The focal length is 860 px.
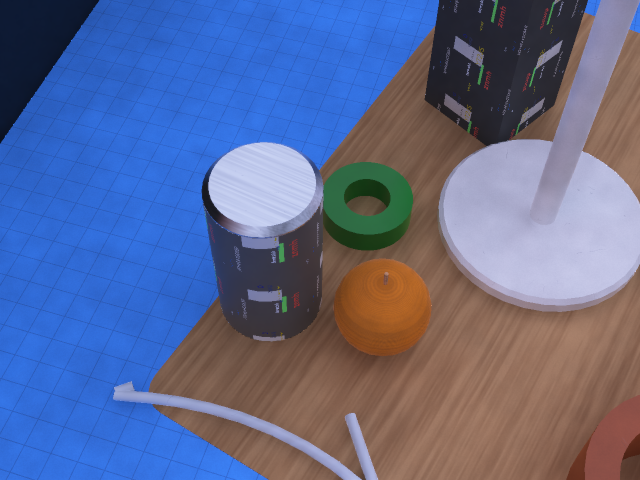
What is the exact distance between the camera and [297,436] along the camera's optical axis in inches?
19.92

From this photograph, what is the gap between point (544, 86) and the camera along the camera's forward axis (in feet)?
2.057

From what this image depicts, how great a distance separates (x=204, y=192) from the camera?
46.5cm

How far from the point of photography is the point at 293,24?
720mm

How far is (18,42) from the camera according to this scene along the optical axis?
634 millimetres

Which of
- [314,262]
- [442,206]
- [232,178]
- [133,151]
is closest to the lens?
[232,178]

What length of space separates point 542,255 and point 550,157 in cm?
7.0

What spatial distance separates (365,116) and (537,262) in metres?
0.179

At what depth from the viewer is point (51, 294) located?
568mm

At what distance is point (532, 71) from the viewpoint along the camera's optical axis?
59.4 cm

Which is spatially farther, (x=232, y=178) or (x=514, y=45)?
(x=514, y=45)

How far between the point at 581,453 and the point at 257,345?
203 mm

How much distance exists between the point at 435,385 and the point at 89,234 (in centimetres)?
25.6

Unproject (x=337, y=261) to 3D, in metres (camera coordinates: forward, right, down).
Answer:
(0.583, 0.012, 0.015)

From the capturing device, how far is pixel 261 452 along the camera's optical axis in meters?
0.506

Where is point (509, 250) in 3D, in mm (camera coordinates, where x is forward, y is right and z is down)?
(572, 125, 7)

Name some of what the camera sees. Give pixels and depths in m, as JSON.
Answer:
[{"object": "can", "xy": [266, 238], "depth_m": 0.451}]

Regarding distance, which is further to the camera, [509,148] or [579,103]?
[509,148]
